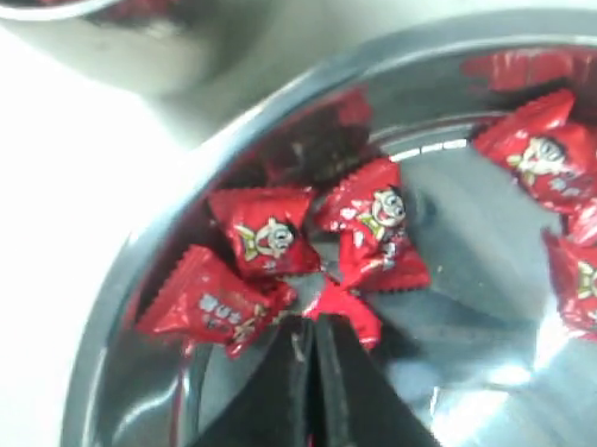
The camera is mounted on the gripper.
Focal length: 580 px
Query: The point at (265, 220) nearer to the lens than the point at (36, 216)?
Result: Yes
Query: please estimate depth for the point at (213, 46)
(in m)
Result: 0.145 meters
Query: From this vantage point, how far off is the point at (145, 32), in m?
Result: 0.118 meters
Query: What distance is the point at (564, 391) from the camera at, in m?
Result: 0.173 meters
Query: Report the depth value at the point at (170, 7). (in m)
Result: 0.115 meters
Query: Quick one: depth of the point at (82, 94), in m?
Result: 0.186 meters
Query: Distance of the point at (170, 7) relative to the point at (265, 220), in m?
Result: 0.060 meters
